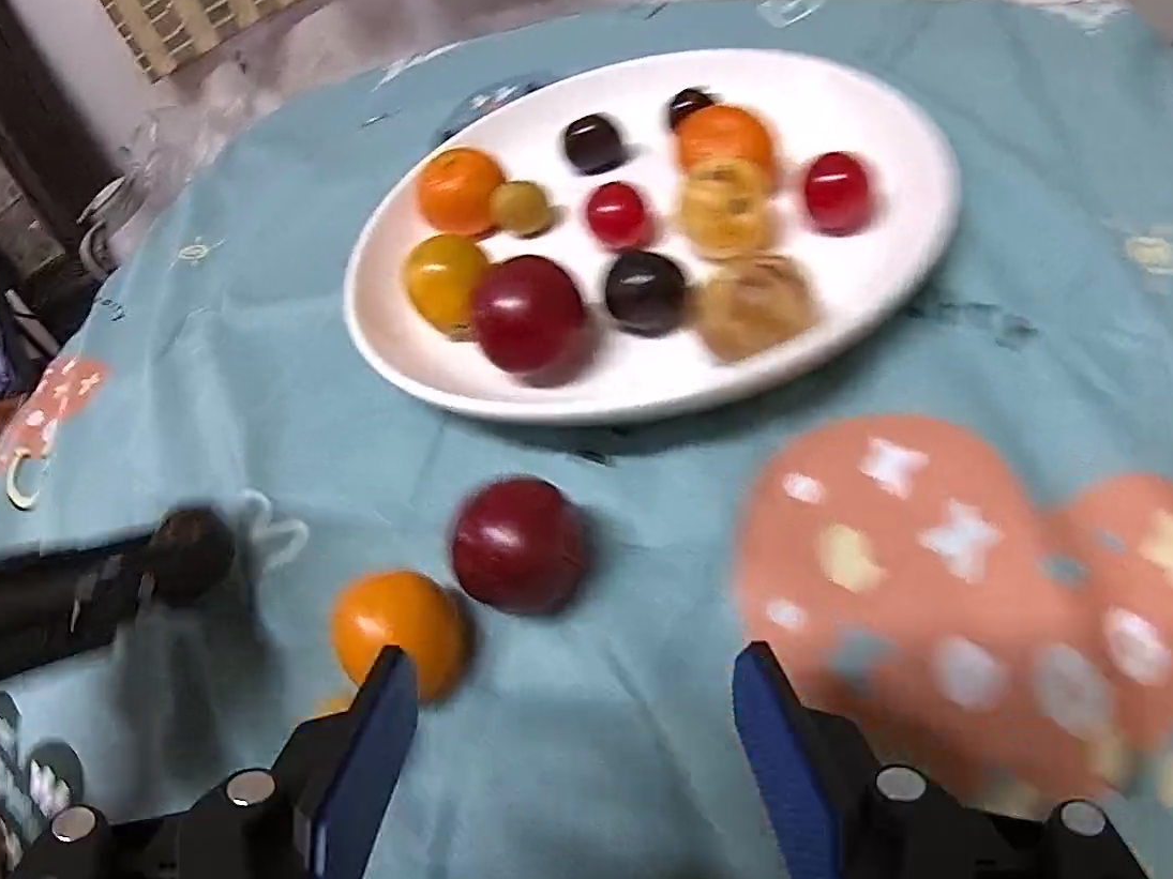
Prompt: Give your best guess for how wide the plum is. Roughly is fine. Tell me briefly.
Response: In reality, the plum is 0.04 m wide.

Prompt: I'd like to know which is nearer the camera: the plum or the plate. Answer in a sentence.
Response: Comparing the plum and the plate, the smaller distance from the camera belongs to the plum.

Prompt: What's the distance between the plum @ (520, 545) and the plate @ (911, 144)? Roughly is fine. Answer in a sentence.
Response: The 3D distance between the plum and the plate comes to 0.21 m.

